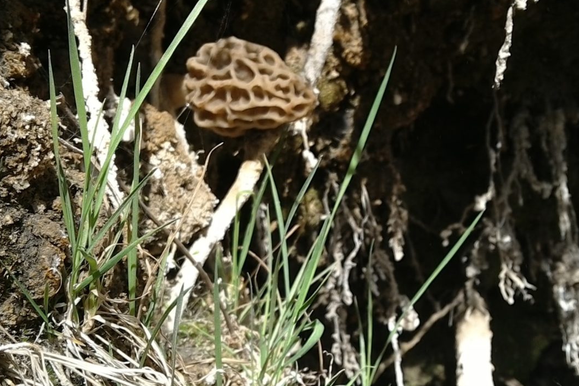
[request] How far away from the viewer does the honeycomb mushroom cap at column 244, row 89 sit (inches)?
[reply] Roughly 13 in.
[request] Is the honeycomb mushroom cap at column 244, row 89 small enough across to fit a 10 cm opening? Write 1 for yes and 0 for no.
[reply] 1
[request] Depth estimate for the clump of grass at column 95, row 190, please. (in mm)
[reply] Maybe 278 mm.
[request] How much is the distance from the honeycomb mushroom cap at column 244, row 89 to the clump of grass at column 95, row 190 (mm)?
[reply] 79 mm or so.
